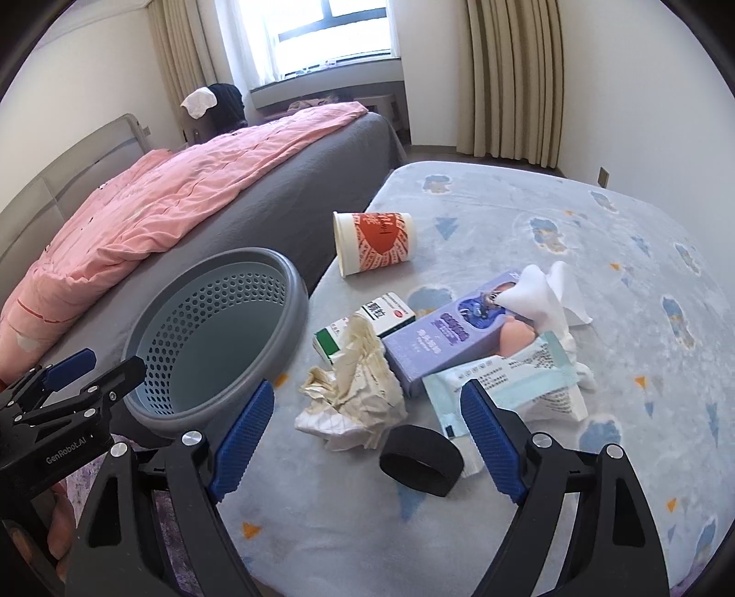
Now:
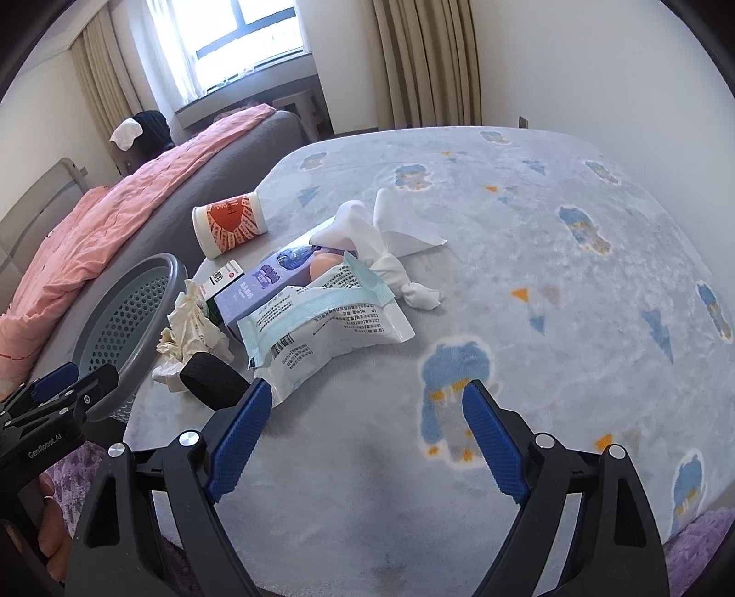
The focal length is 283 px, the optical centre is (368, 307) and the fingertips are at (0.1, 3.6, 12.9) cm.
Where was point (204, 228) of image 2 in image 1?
[351, 242]
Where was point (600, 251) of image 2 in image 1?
[688, 346]
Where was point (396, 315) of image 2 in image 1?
[577, 397]
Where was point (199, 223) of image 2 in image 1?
[345, 236]
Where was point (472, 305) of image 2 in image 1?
[612, 387]
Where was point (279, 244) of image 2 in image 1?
[430, 280]
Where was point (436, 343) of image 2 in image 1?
[588, 419]
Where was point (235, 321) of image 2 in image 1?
[421, 378]
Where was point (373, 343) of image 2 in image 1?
[551, 417]
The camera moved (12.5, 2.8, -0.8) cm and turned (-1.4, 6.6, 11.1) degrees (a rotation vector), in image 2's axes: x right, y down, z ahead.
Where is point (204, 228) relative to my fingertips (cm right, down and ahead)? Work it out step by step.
Match in image 1: (351, 242)
Lens distortion: too large to triangulate
Depth ≈ 26.9 cm
Right of the camera ≈ -18.4 cm
Down from the camera ≈ -8.9 cm
From the fingertips = (right, down, depth) − fingertips = (-18.4, -8.9, 26.9) − (0.1, 3.6, 12.9) = (-18.5, -12.5, 14.0) cm
Would the fingertips close on that exact spot? no
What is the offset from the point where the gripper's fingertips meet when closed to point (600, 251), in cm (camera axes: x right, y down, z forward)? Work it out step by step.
Match in image 1: (688, 346)
Lens distortion: too large to triangulate
Depth ≈ 21.1 cm
Right of the camera ≈ 23.6 cm
Down from the camera ≈ -5.7 cm
From the fingertips = (right, down, depth) − fingertips = (23.6, -5.7, 21.1) − (0.1, 3.6, 12.9) = (23.5, -9.3, 8.2) cm
Would the fingertips close on that exact spot? no
